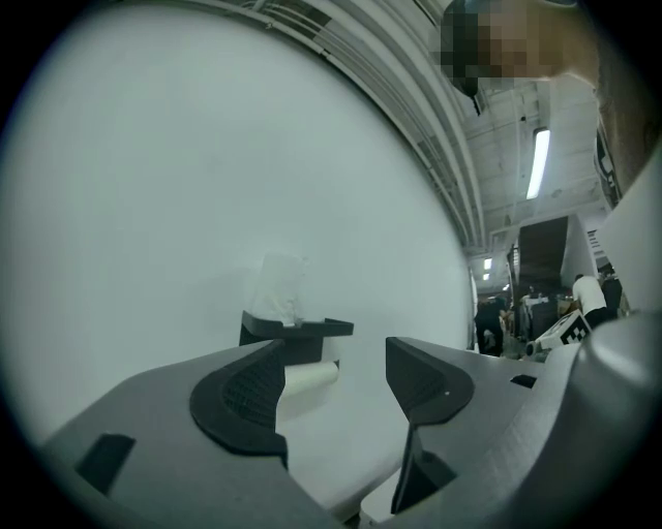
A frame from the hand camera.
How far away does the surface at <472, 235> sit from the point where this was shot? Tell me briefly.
In camera coordinates, the surface at <472, 235> has a depth of 2.568 meters.
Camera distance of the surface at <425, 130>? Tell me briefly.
The camera sees the surface at <425, 130> at a depth of 1.053 meters.
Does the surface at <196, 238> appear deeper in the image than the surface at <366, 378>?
no
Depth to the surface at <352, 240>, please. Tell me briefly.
The surface at <352, 240> lies at roughly 0.433 meters from the camera.
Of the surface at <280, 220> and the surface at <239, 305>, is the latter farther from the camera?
no
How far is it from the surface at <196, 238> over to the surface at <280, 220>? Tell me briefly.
Measured point to point, the surface at <196, 238> and the surface at <280, 220> are 0.156 meters apart.
